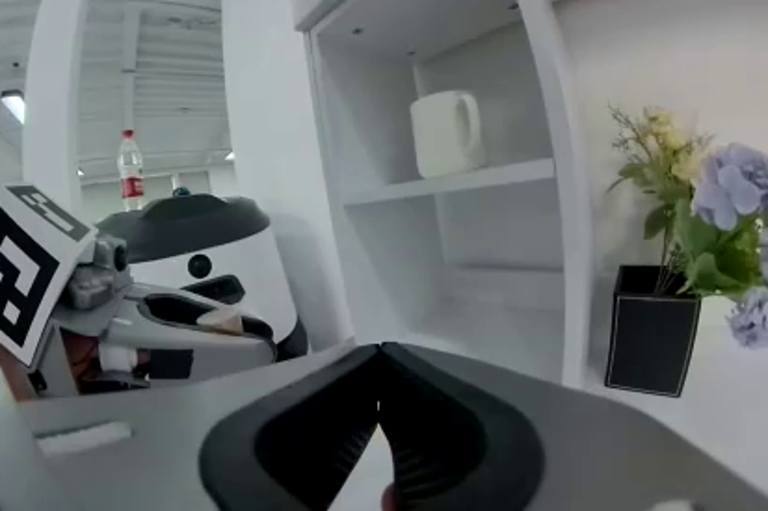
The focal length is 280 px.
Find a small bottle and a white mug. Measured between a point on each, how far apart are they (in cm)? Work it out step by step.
Small bottle: pixel (131, 162), depth ≈ 59.5 cm
White mug: pixel (449, 144), depth ≈ 29.4 cm
Gap in the image plane ≈ 76.1 cm
Depth gap = 59.5 − 29.4 = 30.1 cm
Straight-line distance = √(gap in the image plane² + depth gap²) = √(76.1² + 30.1²) = 81.8 cm
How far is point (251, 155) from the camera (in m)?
1.120
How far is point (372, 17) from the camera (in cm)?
33.4
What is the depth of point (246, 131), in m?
1.131
